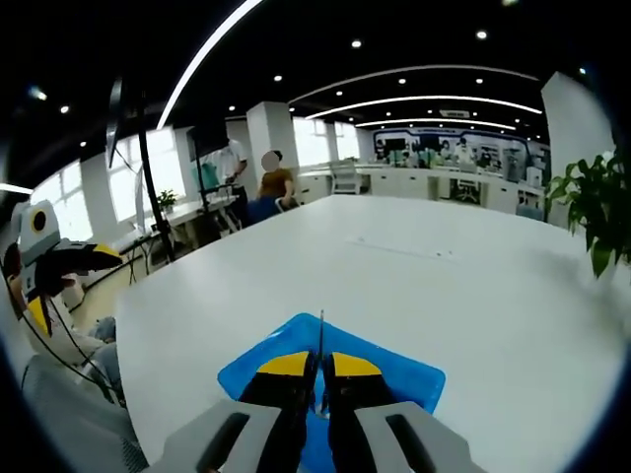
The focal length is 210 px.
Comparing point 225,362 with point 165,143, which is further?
point 165,143

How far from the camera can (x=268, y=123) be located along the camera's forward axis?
3.577 m

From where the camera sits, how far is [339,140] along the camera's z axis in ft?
18.706

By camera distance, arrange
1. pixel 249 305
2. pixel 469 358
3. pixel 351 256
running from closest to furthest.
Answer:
1. pixel 469 358
2. pixel 249 305
3. pixel 351 256

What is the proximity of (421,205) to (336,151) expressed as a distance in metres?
5.632

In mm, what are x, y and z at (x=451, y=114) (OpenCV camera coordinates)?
(3540, -3679, 3792)

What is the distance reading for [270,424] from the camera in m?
0.044

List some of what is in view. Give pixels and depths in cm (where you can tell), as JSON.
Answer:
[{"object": "container", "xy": [404, 372], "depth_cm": 15.0}, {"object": "tweezers", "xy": [320, 345]}]

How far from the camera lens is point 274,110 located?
11.766 ft

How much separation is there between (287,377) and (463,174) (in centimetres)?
288.3

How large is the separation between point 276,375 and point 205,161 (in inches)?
79.53

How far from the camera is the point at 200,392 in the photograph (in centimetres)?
17.8

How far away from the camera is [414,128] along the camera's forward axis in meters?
4.908

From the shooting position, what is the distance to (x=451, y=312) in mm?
252

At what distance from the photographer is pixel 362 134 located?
5636mm

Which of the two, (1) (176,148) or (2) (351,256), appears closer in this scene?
(2) (351,256)

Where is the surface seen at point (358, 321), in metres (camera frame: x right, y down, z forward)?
(0.056, 0.096, 0.274)

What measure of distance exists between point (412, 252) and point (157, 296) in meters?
0.611
